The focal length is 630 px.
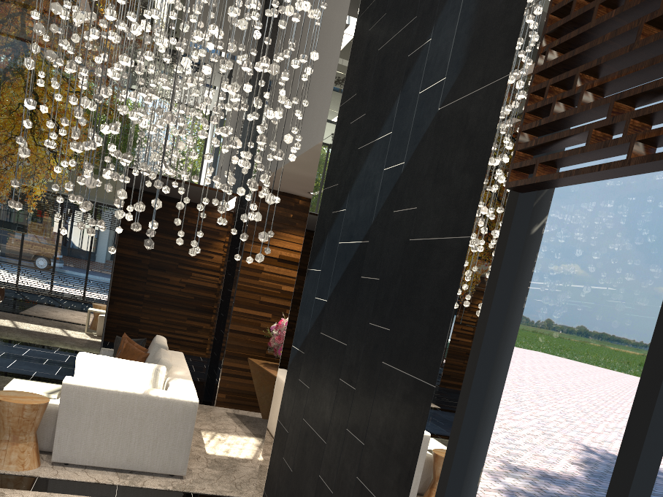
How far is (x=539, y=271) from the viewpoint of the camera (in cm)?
186

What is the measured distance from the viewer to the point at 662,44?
4.99ft

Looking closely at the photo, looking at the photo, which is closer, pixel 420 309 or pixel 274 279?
pixel 420 309

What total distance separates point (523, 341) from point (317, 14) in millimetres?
1904

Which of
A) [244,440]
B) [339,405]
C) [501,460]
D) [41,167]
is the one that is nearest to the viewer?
[501,460]

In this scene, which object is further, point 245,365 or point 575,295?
point 245,365

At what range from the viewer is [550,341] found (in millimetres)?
1724

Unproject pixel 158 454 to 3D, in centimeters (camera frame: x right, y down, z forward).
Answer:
(-138, 161, 478)

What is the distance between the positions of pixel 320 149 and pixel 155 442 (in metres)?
2.65

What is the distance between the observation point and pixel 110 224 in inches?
348

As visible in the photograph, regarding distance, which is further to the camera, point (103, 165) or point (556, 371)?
point (103, 165)

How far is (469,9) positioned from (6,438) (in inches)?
158

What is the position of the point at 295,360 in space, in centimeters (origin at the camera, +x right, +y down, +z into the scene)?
(-25, 77, 436)

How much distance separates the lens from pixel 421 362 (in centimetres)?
246

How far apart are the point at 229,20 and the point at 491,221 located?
1.90m

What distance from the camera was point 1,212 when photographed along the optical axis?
7.63 meters

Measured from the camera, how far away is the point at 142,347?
264 inches

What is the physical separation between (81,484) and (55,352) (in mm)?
4699

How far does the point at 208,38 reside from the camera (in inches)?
133

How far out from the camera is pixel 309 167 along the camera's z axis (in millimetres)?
6107

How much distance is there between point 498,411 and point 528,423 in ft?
0.53

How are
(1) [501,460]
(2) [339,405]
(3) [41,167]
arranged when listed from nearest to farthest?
(1) [501,460]
(2) [339,405]
(3) [41,167]

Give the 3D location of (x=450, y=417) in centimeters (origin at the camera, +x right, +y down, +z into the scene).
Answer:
(42, 58, 214)
